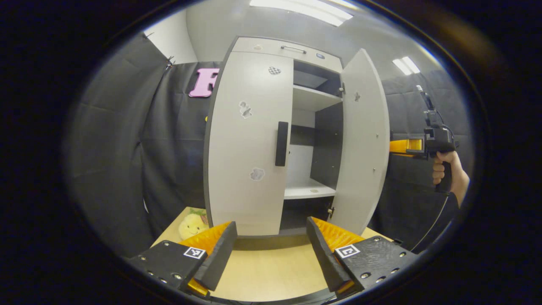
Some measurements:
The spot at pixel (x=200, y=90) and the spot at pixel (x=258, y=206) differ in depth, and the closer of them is the spot at pixel (x=258, y=206).
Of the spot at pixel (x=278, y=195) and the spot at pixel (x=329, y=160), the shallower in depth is the spot at pixel (x=278, y=195).
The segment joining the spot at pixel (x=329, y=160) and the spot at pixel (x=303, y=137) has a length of 214mm.
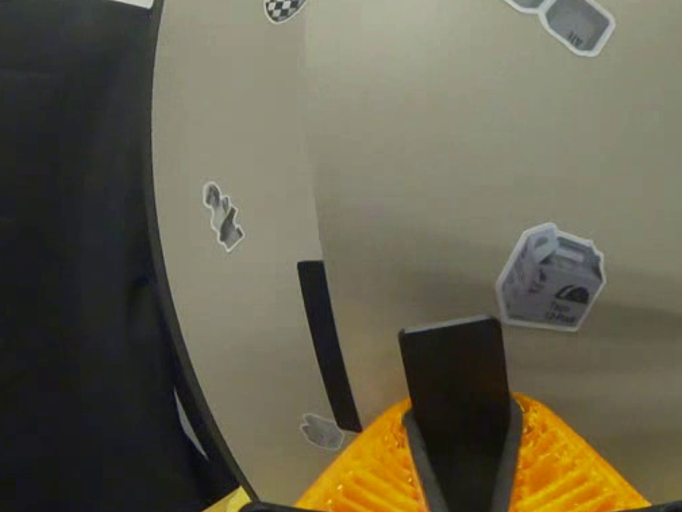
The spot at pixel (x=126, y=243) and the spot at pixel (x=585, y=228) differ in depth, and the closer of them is the spot at pixel (x=585, y=228).
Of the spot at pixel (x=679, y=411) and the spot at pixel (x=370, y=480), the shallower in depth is the spot at pixel (x=370, y=480).
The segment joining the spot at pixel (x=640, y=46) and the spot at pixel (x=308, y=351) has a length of 329mm.
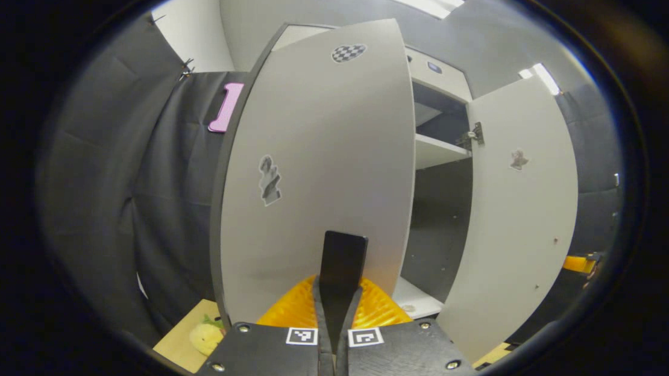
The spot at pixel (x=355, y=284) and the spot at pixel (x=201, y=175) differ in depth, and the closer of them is the spot at pixel (x=355, y=284).
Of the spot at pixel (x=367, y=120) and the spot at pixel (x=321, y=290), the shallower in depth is the spot at pixel (x=321, y=290).
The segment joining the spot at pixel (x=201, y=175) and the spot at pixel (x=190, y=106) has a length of 277mm.
